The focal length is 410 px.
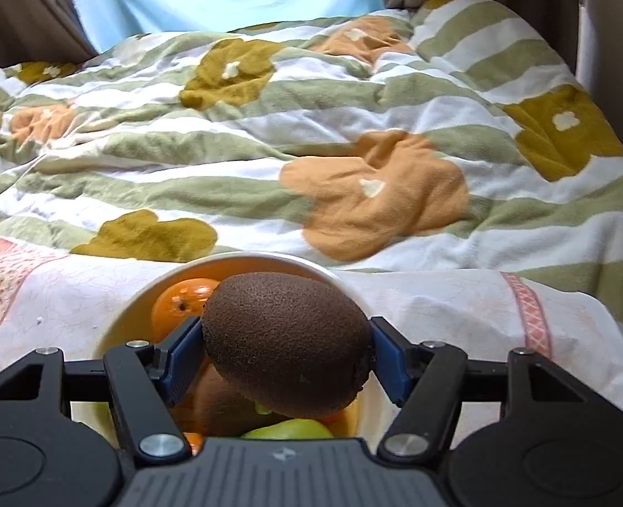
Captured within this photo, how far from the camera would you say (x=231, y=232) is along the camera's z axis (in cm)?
58.9

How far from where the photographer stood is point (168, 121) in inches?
31.90

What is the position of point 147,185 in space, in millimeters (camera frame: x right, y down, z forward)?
(-299, -121, 712)

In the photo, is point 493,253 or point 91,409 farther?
point 493,253

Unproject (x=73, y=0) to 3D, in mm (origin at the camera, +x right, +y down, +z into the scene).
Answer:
(-878, -937, 1153)

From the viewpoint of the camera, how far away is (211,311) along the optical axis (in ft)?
0.419

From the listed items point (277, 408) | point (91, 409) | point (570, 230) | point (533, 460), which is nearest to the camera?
point (533, 460)

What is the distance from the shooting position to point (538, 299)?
26.4cm

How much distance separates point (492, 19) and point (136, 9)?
1234 millimetres

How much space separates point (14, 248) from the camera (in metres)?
0.429

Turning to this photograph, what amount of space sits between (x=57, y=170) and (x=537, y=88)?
40.34 inches

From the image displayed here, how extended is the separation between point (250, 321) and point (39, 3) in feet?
5.272

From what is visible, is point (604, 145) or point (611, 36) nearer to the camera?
point (604, 145)

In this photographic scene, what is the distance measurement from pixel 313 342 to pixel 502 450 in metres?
0.067

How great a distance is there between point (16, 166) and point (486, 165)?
1077mm

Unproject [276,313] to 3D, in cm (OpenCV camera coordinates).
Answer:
(-1.0, 1.7, 11.9)

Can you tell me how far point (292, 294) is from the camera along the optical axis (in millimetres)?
124

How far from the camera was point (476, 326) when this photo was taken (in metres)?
0.253

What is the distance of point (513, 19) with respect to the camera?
71.9 centimetres

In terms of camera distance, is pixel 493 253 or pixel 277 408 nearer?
pixel 277 408

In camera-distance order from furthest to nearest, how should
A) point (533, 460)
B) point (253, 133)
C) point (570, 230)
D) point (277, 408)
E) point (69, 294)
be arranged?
1. point (253, 133)
2. point (570, 230)
3. point (69, 294)
4. point (277, 408)
5. point (533, 460)

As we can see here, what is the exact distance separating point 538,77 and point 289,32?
25.71 inches

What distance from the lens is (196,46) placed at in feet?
3.107
